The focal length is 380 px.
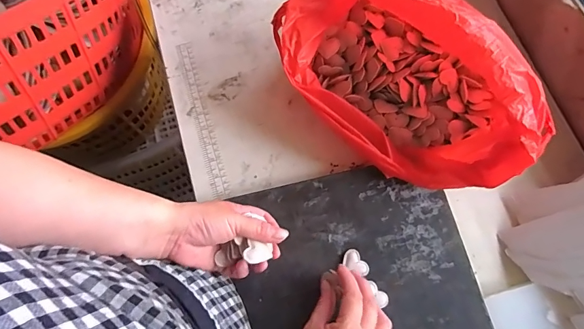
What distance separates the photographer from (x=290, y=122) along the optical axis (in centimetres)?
55.7

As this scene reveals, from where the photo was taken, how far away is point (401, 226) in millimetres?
484

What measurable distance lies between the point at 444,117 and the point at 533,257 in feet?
0.66

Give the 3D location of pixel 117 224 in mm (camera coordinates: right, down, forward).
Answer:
(-160, 55, 356)

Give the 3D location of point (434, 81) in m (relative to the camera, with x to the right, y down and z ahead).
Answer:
(0.189, -0.110, 0.493)

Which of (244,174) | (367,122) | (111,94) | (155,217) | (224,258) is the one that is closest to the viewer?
(155,217)

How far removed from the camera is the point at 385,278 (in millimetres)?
469

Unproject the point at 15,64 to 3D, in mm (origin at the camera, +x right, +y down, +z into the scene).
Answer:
(-379, -137, 524)

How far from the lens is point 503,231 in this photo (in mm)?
499

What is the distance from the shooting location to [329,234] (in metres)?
0.49

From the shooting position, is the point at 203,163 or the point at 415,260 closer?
the point at 415,260

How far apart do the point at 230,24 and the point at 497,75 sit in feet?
1.34

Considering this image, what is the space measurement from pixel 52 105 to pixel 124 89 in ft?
0.51

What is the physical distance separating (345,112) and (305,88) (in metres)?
0.06

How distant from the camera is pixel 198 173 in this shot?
542 mm

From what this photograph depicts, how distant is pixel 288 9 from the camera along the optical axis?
0.47 m

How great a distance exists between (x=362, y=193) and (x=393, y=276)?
0.11 meters

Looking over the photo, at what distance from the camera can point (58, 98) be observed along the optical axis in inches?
24.24

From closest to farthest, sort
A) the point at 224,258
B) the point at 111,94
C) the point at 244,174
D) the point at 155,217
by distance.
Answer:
the point at 155,217
the point at 224,258
the point at 244,174
the point at 111,94

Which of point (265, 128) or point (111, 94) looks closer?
point (265, 128)

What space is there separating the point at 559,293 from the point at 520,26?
14.88 inches

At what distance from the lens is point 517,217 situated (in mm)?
495
